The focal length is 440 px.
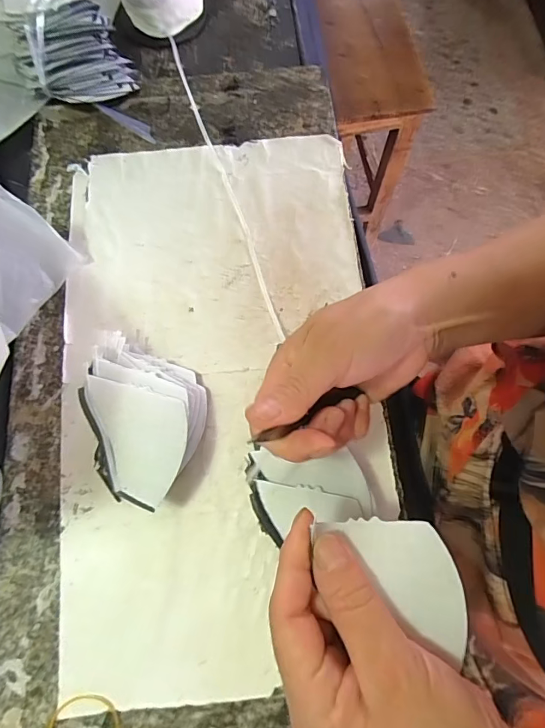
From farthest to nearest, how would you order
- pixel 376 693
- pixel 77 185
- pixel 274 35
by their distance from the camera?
1. pixel 274 35
2. pixel 77 185
3. pixel 376 693

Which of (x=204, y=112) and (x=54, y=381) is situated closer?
(x=54, y=381)

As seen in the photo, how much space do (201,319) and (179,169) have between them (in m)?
0.156

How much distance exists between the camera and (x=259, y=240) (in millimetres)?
385

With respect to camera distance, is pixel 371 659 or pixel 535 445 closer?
pixel 371 659

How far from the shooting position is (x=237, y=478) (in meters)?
0.336

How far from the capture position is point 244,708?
298mm

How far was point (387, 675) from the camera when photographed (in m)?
0.181

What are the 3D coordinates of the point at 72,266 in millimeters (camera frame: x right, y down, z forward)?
(-173, -85, 371)

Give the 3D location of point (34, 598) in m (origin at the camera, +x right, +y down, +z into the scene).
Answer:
(-0.167, 0.163, 0.316)

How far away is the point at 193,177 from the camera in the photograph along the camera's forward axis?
40.1 cm

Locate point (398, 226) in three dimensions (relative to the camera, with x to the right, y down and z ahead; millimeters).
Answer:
(364, -398, 1237)

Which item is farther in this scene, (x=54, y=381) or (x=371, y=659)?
(x=54, y=381)

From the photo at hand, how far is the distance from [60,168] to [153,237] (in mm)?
123

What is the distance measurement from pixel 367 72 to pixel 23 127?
59.2 cm

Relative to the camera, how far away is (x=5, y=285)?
13.37 inches

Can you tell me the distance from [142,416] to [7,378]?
0.475 feet

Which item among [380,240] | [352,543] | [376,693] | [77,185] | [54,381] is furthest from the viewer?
[380,240]

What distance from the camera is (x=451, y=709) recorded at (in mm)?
175

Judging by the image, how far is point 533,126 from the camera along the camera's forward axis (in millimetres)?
1313

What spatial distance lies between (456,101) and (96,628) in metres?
1.602

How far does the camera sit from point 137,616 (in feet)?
1.025

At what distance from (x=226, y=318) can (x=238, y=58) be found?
0.987ft
